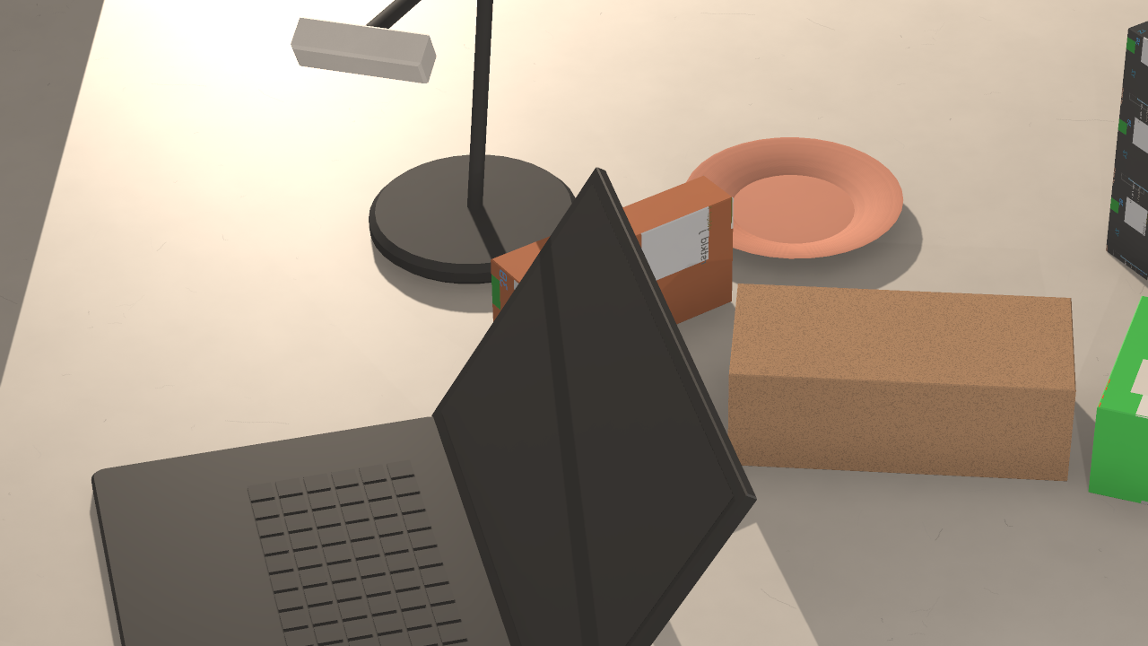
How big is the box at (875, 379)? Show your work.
Real span ≈ 22.9 cm
Opposite edges: (729, 373), (1075, 389)
Apparent span = √((1075 - 729)² + (389 - 373)²) = 346 px
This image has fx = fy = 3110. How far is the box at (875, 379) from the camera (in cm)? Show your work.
Depth = focal length · real span / apparent span = 3110 · 22.9 / 346 = 205.8 cm
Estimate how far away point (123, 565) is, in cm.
202.3
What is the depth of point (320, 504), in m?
2.07
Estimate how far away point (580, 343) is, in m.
2.00
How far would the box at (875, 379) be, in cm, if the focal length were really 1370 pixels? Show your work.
Depth = focal length · real span / apparent span = 1370 · 22.9 / 346 = 90.7 cm
